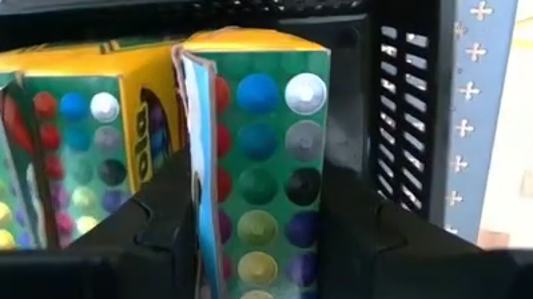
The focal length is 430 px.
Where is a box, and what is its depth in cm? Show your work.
Position in the image: (254, 70)
Edges: (195, 178), (321, 178)
Size in pixels = 321 - 195 = 126 px
True size ~ 2.2 cm
Depth = focal length * true size / size in pixels = 430 * 2.2 / 126 = 7.5 cm
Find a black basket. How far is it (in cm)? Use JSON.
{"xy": [382, 22], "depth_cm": 16.6}
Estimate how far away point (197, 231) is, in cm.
8.0
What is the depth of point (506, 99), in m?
0.295
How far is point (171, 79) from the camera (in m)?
0.124
